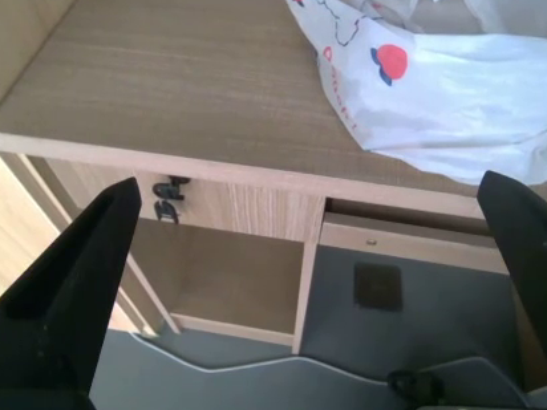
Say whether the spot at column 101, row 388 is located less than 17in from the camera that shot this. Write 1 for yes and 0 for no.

0

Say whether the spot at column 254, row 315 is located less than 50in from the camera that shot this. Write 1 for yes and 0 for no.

1

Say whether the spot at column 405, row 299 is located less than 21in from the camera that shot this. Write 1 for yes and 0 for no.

0

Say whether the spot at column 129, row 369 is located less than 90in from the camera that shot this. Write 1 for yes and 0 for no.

1

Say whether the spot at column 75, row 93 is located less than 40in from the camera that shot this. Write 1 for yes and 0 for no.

1

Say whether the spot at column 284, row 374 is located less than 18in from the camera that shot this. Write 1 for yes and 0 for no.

0

